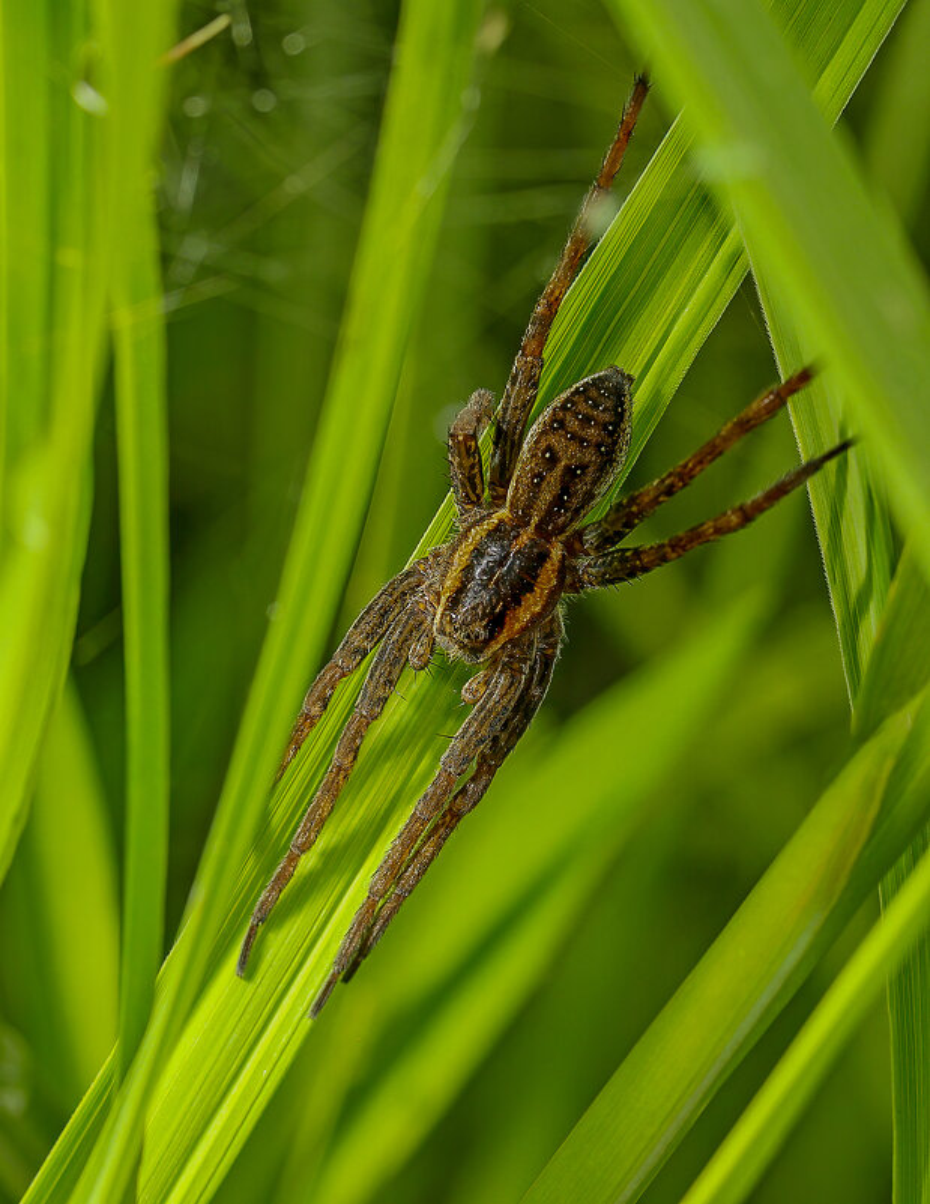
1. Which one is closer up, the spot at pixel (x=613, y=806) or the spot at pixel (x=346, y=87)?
spot at pixel (x=613, y=806)
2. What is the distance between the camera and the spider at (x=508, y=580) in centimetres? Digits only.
6.5
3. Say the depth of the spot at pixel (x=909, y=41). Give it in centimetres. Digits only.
7.3
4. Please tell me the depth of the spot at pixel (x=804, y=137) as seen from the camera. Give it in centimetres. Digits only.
3.7
